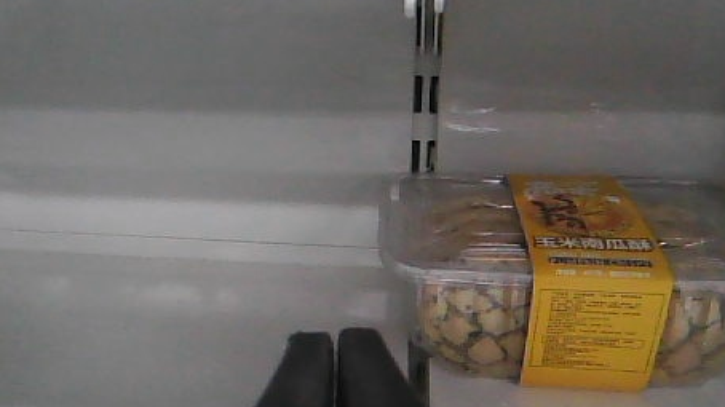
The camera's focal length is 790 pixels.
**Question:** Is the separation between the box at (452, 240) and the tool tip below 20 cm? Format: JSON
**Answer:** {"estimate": false}

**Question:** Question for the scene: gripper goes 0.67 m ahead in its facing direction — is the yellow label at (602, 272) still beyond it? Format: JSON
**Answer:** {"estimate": false}

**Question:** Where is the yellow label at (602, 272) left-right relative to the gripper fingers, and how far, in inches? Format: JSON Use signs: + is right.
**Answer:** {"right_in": 5.9}

